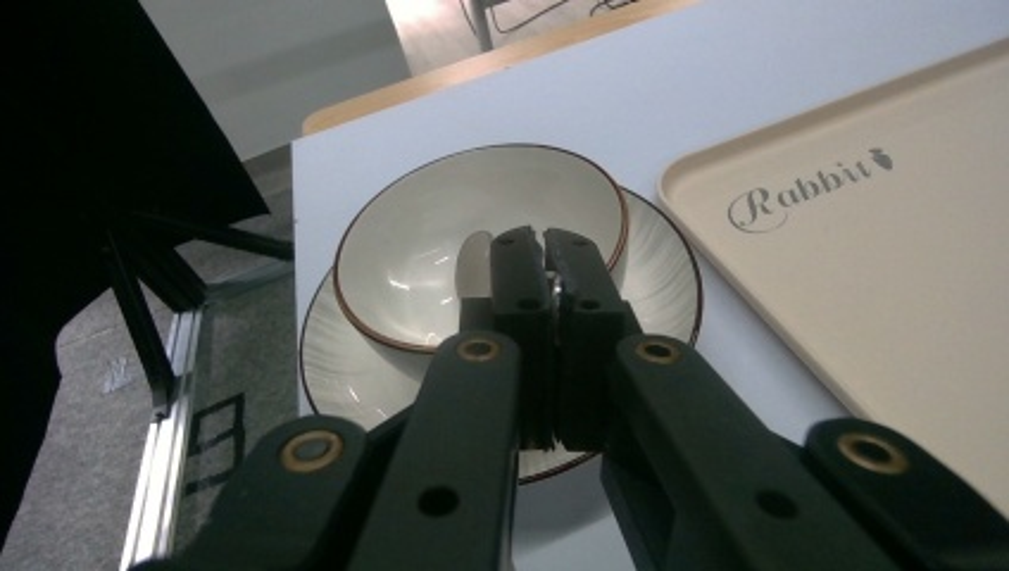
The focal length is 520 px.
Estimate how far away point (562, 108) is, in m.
0.397
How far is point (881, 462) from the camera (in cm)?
6.0
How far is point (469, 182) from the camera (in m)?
0.240
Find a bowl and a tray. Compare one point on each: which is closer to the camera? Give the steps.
Bowl: at (496, 189), depth: about 23.9 cm
Tray: at (843, 208), depth: about 26.6 cm
Depths: 23.9 < 26.6
Closer to the camera: bowl
